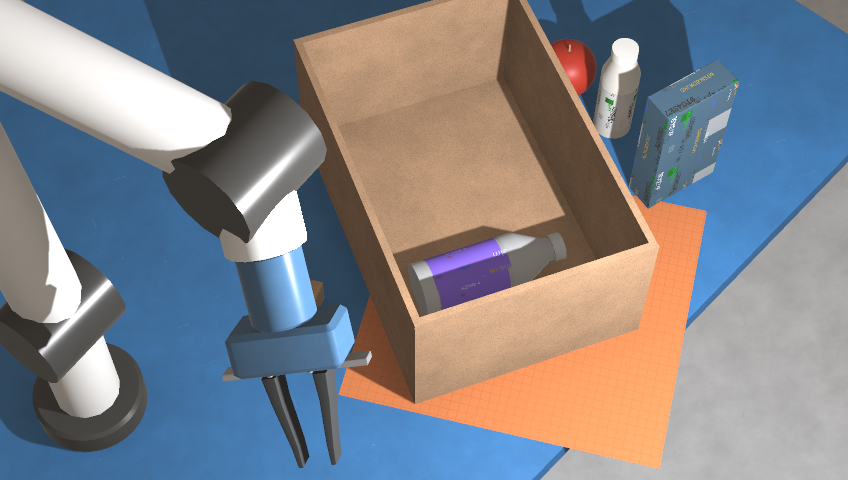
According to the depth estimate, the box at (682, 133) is 164 cm from the camera.
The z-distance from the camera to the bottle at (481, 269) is 162 cm.
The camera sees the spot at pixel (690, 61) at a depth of 185 cm.
